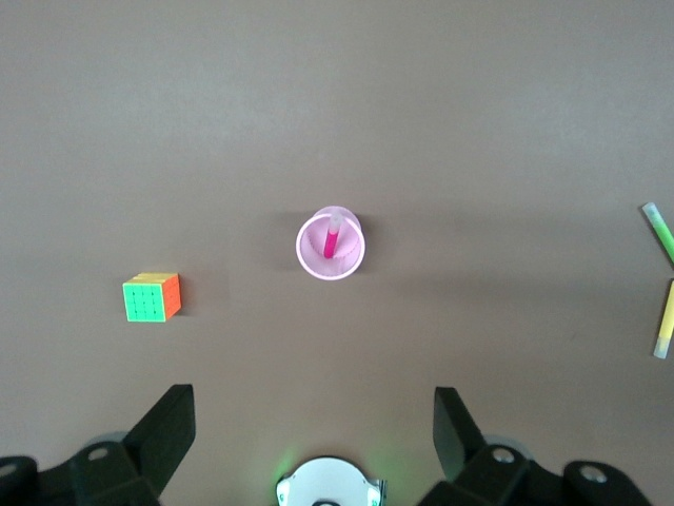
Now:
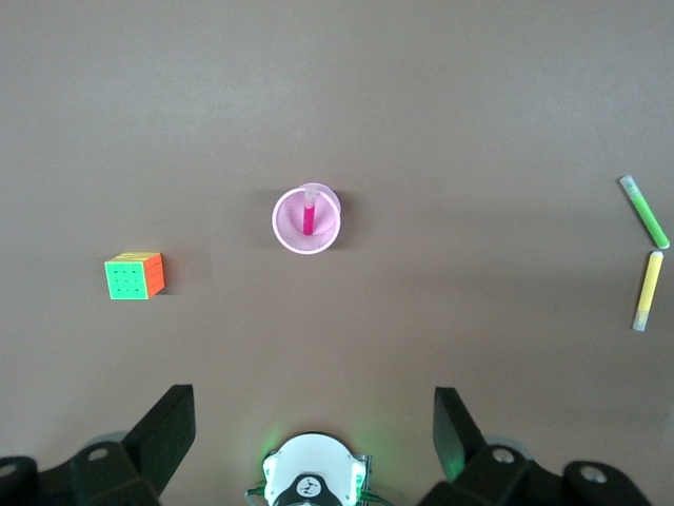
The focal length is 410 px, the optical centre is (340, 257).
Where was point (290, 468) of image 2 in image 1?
[304, 493]
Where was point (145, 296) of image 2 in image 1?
[163, 319]
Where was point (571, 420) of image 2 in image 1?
[590, 446]
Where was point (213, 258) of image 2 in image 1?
[231, 280]
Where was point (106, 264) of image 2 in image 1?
[124, 285]
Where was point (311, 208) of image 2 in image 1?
[335, 233]
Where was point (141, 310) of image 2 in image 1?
[158, 332]
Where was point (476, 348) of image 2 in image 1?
[495, 373]
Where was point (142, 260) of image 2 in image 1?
[161, 282]
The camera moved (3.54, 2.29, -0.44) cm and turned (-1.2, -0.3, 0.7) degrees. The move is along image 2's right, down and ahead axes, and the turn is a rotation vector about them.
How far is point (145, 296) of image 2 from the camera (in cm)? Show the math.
Match in image 1: (163, 319)
Lens distortion: small
Corrected for the turn = (163, 319) rotated by (1.2, 0.3, -0.7) degrees = (167, 312)
Disparity in x = 167 - 145 = 22 px
Pixels from centre = 167 - 340 = -173 px
Depth = (focal length * move right - pixels from centre * move ahead) / disparity = (410 * 3.54 - (-173) * (-0.44)) / 22 = (1451.4 - 76.12) / 22 = 1375.28 / 22 = 62.5 cm
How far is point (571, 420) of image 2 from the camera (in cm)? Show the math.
Match in image 1: (590, 446)
Lens distortion: small
Corrected for the turn = (590, 446) rotated by (1.2, 0.3, -0.7) degrees = (593, 433)
Disparity in x = 593 - 571 = 22 px
Pixels from centre = 593 - 340 = 253 px
Depth = (focal length * move right - pixels from centre * move ahead) / disparity = (410 * 3.54 - 253 * (-0.44)) / 22 = (1451.4 - (-111.32)) / 22 = 1562.72 / 22 = 71.0 cm
